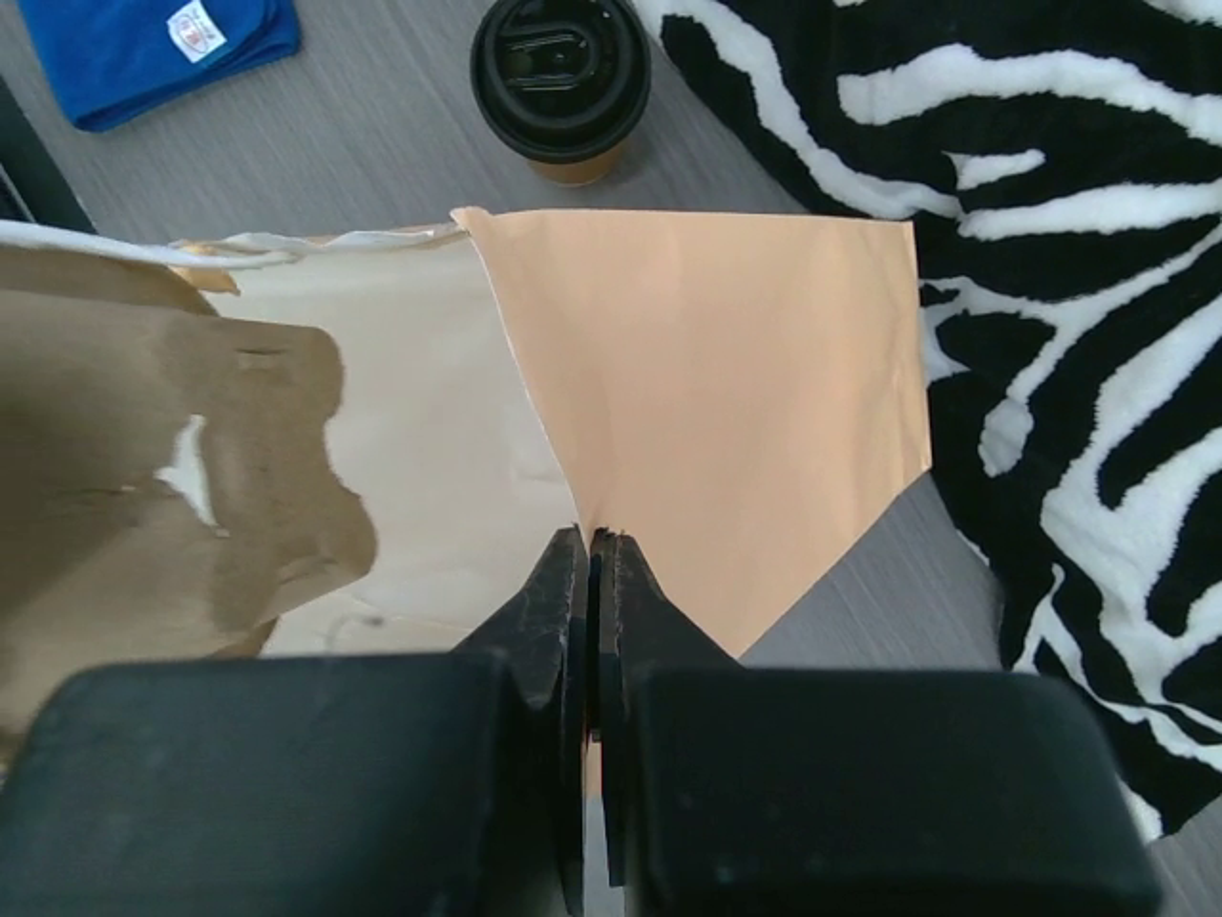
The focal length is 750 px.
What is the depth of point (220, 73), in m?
0.449
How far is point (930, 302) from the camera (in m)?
0.420
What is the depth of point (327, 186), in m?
0.457
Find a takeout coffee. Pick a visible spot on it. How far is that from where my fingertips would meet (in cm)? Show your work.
Where the fingertips would meet: at (599, 548), depth: about 14.9 cm
Takeout coffee: at (560, 77), depth: about 35.3 cm
Ahead = object depth - fingertip depth = 35.3 - 14.9 = 20.4 cm
Right of the fingertips: about -2.3 cm
Down from the fingertips: about -19.8 cm
Total distance = sqrt(ahead^2 + right^2 + down^2) = sqrt(20.4^2 + (-2.3)^2 + (-19.8)^2) = 28.5 cm
